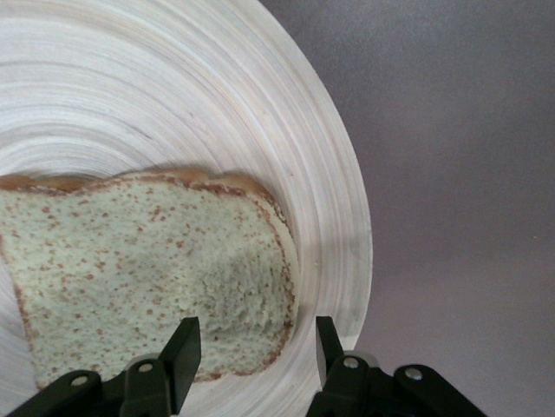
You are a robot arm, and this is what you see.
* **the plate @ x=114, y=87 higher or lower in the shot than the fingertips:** higher
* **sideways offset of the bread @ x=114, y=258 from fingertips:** 6.9 cm to the left
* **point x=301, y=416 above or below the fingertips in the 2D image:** below
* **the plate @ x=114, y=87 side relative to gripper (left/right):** left
